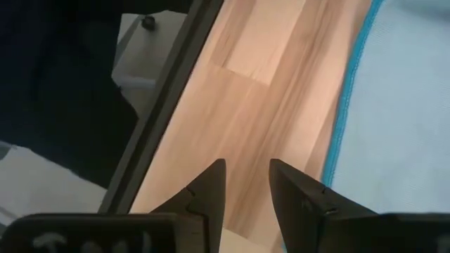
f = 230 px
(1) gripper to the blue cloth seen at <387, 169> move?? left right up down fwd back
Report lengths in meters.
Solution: right by 0.095, then down by 0.022, then forward by 0.033
